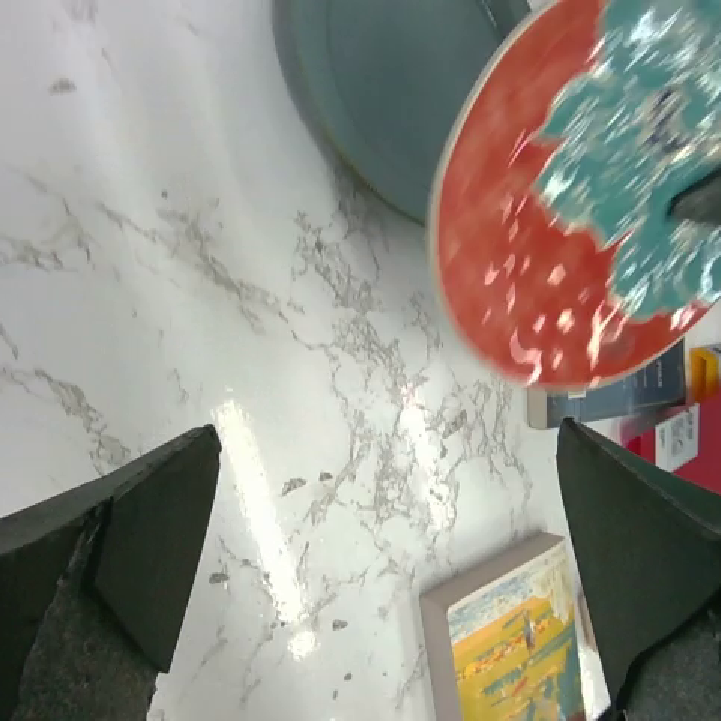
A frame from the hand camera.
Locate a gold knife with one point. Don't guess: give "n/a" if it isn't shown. n/a
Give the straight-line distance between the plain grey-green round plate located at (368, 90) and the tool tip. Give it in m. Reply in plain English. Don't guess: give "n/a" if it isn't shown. It's 0.292 meters.
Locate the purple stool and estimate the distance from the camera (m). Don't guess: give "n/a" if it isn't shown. n/a
